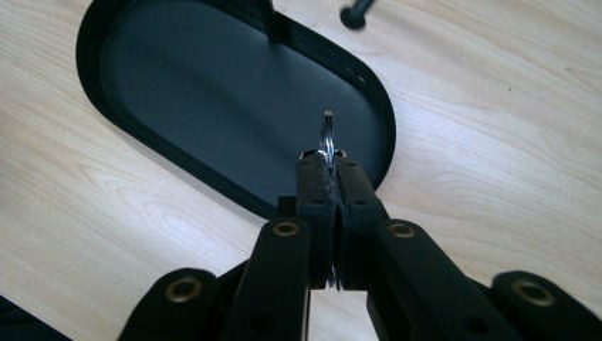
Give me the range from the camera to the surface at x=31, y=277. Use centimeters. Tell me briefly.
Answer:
Along the camera's viewing axis, the surface at x=31, y=277 is 28.7 centimetres out.
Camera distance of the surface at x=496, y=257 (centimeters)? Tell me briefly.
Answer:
The distance from the camera to the surface at x=496, y=257 is 26.3 centimetres.
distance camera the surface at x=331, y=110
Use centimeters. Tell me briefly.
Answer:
Along the camera's viewing axis, the surface at x=331, y=110 is 27.8 centimetres out.
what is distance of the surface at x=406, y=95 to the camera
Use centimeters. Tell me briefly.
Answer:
The z-distance from the camera to the surface at x=406, y=95 is 27.8 centimetres.
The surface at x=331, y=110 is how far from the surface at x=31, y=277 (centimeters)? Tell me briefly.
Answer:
The straight-line distance between the surface at x=31, y=277 and the surface at x=331, y=110 is 31.9 centimetres.
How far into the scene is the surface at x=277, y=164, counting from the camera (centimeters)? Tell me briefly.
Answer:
The camera sees the surface at x=277, y=164 at a depth of 27.8 centimetres.
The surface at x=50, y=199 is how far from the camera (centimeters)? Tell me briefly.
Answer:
The distance between the lens and the surface at x=50, y=199 is 29.2 centimetres.
